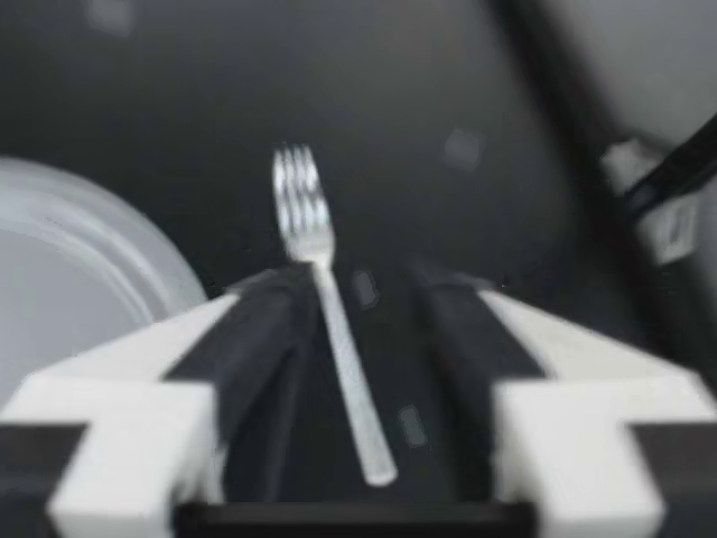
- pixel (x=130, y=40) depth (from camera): 44.2 centimeters
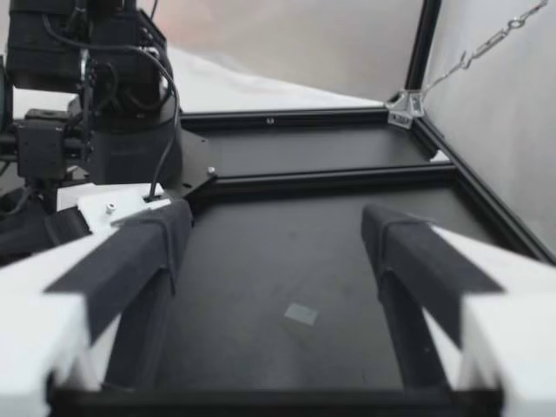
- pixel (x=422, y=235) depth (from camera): 9.6 centimeters
